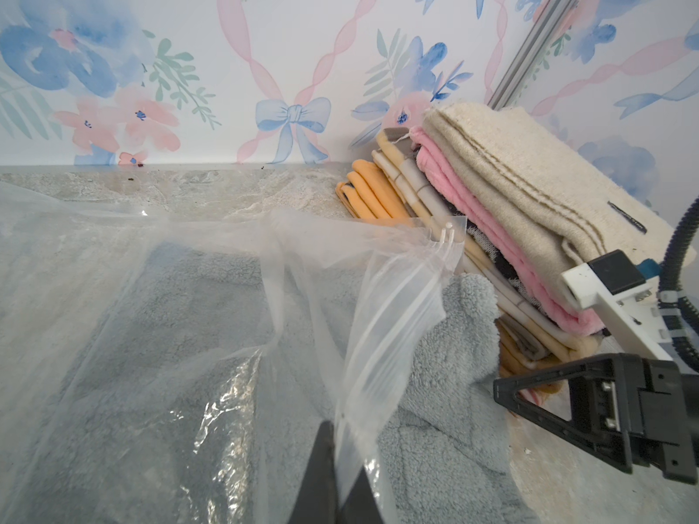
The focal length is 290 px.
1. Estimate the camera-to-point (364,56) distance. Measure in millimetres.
518 millimeters
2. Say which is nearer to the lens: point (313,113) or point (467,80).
Point (313,113)
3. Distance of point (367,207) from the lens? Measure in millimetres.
502 millimeters
